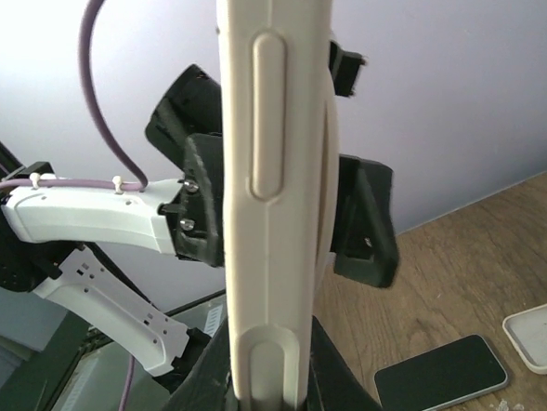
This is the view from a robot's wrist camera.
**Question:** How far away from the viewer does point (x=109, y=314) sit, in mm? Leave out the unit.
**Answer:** 446

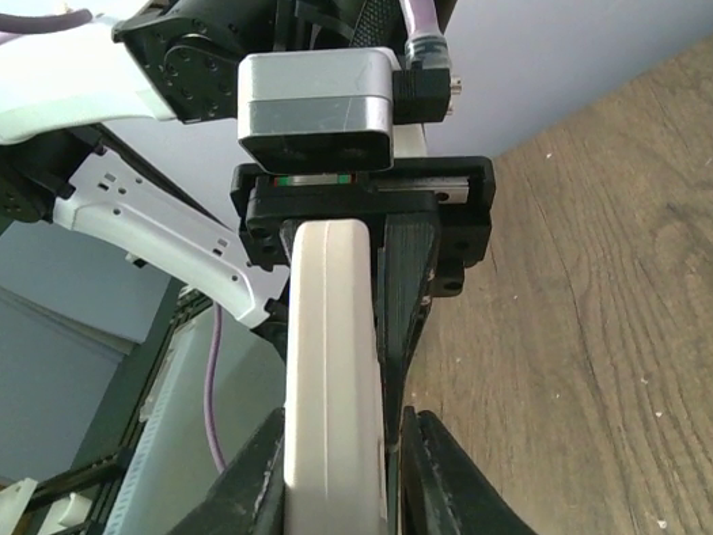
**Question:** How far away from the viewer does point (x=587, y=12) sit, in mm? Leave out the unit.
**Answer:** 592

